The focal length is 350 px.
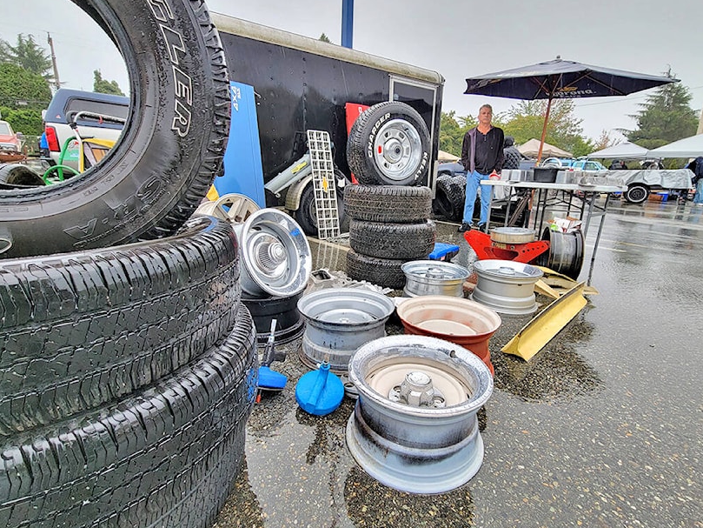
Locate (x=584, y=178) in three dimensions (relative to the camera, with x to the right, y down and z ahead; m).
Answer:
(2.38, -0.87, 3.57)

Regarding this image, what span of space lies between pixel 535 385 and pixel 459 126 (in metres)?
37.9

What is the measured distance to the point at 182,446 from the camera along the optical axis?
900 millimetres

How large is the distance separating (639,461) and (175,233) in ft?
6.36

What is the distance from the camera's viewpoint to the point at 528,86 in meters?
6.96

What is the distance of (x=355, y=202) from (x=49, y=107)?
5.34 metres

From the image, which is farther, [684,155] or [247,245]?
[684,155]

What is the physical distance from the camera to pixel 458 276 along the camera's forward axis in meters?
2.72

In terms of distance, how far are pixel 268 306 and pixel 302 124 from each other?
4.03 meters

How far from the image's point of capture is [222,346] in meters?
1.06

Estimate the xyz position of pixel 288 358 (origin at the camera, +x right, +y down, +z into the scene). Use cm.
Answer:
(-38, 57, 212)

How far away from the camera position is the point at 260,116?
5002 mm

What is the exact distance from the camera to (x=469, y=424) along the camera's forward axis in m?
1.31

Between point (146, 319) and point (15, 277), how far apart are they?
24 cm

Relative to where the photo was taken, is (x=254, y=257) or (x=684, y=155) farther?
(x=684, y=155)

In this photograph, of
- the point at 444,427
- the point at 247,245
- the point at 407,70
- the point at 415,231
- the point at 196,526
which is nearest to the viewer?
the point at 196,526

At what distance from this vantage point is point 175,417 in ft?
2.83

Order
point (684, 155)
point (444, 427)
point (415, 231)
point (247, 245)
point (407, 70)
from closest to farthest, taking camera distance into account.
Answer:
point (444, 427), point (247, 245), point (415, 231), point (407, 70), point (684, 155)

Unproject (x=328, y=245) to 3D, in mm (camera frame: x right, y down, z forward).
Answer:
(-309, -252, 4896)

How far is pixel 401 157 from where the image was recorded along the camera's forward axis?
12.4 feet

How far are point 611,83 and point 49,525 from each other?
28.3ft

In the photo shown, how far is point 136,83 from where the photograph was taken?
935mm

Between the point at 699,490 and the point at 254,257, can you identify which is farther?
the point at 254,257
